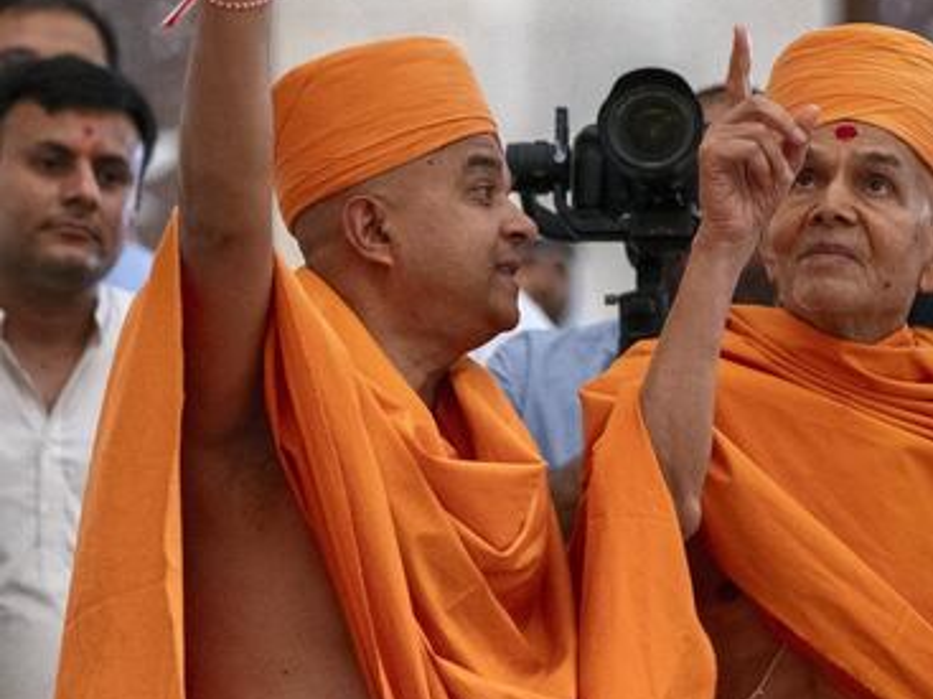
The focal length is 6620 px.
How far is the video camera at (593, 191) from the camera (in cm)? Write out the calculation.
Edges: (625, 72), (625, 349)
Actual size ≈ 34.5 cm
Size in the image = 349 - 72 = 277 px
Depth = focal length × actual size / size in the image = 6620 × 34.5 / 277 = 824.5 cm
